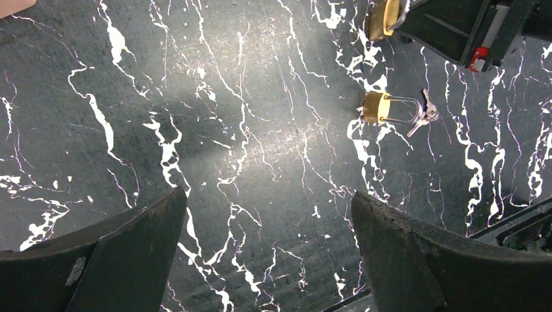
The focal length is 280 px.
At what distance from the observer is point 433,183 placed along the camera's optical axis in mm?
343

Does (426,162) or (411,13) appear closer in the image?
(411,13)

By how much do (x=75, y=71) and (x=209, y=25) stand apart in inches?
4.45

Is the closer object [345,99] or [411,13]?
[411,13]

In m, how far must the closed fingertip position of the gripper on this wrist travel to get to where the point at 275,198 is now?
0.144

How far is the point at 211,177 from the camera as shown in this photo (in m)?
0.268

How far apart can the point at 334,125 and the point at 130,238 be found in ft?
0.775

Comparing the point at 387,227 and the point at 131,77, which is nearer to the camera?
the point at 387,227

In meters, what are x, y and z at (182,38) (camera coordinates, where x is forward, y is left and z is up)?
(0.235, 0.074, 0.101)

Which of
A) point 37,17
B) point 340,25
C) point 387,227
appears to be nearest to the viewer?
point 387,227

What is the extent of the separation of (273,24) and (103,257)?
0.234 m

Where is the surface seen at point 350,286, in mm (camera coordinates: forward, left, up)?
(346, -98, -159)

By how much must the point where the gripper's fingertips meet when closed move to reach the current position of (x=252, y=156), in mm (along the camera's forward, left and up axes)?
(125, 16, 20)

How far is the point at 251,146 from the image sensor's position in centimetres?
27.2

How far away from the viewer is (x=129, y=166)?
24.6 centimetres

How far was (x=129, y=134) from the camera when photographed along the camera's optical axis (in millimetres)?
241

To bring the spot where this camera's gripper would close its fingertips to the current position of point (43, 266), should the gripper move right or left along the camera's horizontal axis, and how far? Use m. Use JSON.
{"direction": "left", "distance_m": 0.044}

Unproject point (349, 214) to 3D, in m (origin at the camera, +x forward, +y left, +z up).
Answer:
(0.321, -0.089, -0.064)

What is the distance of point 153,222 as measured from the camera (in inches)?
4.29

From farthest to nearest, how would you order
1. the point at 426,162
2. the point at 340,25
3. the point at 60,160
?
the point at 426,162 > the point at 340,25 > the point at 60,160

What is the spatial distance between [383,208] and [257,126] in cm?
17.7

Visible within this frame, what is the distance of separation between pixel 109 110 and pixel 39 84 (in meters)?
0.051

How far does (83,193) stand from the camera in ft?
0.792

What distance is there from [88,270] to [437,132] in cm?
35.8

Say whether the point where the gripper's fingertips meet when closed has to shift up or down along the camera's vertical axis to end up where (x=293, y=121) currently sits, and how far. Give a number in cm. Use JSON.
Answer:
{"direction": "up", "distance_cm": 5.4}

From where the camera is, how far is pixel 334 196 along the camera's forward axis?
0.310 metres

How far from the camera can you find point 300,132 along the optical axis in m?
0.282
